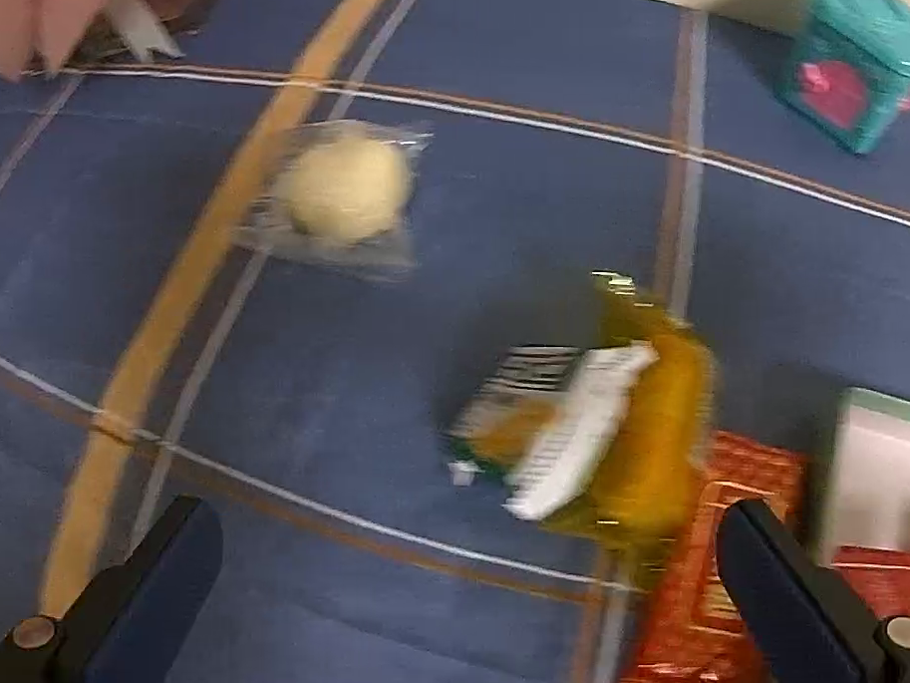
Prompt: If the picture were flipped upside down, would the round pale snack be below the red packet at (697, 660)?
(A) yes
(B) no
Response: A

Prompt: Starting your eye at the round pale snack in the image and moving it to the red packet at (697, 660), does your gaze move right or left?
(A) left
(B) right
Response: B

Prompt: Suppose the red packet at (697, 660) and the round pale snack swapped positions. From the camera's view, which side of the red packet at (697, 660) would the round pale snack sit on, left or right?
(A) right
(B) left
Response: A

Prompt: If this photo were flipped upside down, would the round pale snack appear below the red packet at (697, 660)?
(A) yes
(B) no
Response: A

